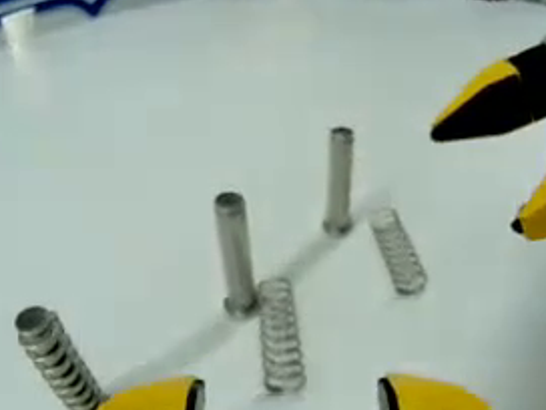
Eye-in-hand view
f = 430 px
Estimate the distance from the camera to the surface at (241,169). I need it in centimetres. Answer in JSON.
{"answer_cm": 28.9}
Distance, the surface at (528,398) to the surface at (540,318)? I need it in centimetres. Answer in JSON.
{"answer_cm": 4.7}
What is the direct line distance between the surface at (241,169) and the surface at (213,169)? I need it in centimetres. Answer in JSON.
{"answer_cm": 2.0}
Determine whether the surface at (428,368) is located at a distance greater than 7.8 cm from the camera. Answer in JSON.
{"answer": true}
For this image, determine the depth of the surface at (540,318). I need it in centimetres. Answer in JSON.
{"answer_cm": 16.8}
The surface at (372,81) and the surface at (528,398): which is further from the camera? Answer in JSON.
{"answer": "surface at (372,81)"}
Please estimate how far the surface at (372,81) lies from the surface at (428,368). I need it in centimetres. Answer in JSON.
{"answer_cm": 34.4}
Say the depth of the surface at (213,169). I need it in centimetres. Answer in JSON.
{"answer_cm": 29.1}
